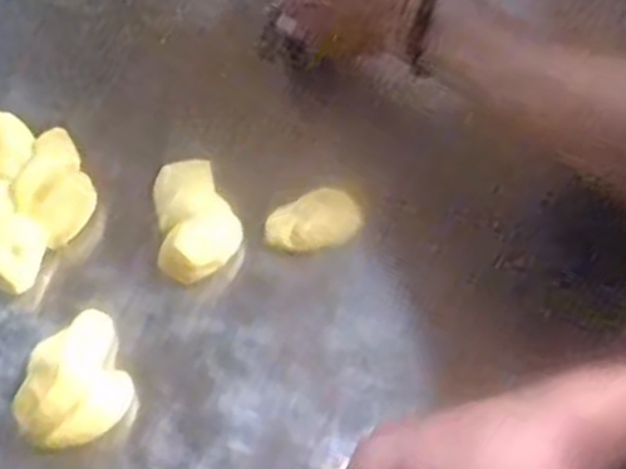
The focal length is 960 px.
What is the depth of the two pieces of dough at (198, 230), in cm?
61.7
